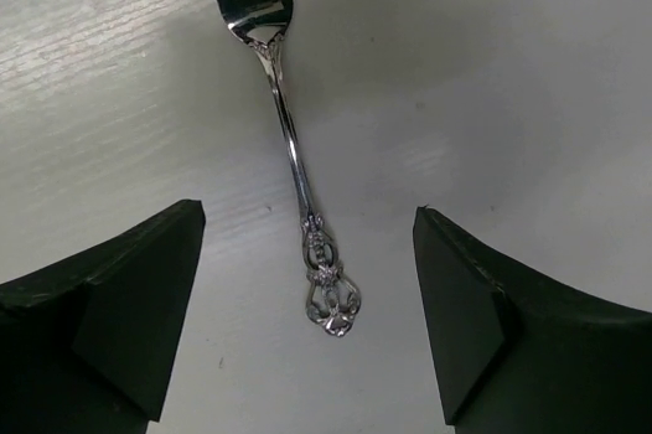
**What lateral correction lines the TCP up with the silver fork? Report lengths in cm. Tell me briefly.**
From here, 1.9 cm left.

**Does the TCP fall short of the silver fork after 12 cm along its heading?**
No

